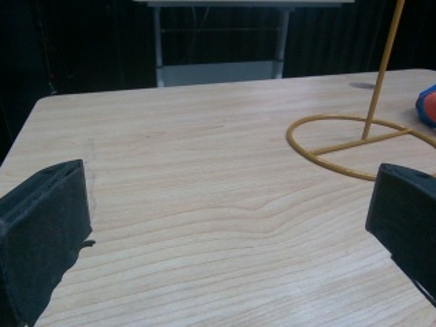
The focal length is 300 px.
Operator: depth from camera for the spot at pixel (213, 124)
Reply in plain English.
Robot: Looks like 37.0 cm.
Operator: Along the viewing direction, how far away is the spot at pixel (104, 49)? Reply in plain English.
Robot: It's roughly 152.9 cm from the lens.
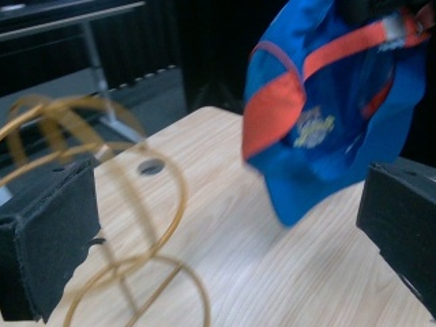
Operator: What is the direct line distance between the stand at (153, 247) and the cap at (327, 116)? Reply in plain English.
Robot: ~27.1 cm
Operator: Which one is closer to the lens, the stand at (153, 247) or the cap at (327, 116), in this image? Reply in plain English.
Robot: Going with the cap.
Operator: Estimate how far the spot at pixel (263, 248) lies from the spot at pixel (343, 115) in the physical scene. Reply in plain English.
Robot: Around 19.4 cm.
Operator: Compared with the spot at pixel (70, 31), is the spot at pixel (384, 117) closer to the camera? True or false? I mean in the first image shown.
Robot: true
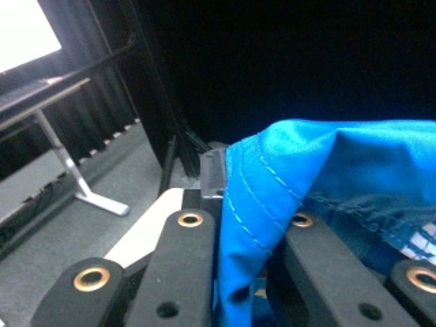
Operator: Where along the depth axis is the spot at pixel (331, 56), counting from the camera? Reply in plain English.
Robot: 93.1 cm or so.
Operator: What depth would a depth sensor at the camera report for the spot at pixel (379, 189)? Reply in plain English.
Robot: 7.7 cm from the camera.
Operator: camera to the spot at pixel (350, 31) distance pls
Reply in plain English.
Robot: It's 85.6 cm away.
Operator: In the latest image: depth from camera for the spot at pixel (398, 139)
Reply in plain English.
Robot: About 6.9 cm.
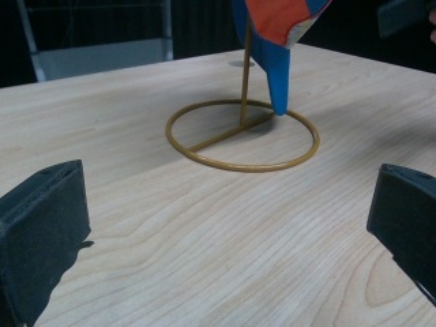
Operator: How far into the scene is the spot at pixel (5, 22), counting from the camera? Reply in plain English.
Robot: Approximately 132.3 cm.
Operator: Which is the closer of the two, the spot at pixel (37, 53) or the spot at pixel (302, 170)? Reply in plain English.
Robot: The spot at pixel (302, 170) is closer.
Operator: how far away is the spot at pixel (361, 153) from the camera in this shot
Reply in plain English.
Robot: That's 29.3 cm.
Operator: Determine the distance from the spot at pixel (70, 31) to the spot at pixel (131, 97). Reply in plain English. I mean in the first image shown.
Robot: They're about 147.9 cm apart.
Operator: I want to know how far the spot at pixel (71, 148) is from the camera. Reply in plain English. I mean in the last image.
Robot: I'd say 27.5 cm.
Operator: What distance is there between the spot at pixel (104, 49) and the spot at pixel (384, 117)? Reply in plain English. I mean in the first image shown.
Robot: It's about 149.4 cm.
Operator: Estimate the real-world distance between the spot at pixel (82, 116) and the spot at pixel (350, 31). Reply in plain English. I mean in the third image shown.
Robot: Just about 190.3 cm.
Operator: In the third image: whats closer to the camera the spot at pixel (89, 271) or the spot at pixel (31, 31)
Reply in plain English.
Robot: I'd say the spot at pixel (89, 271).
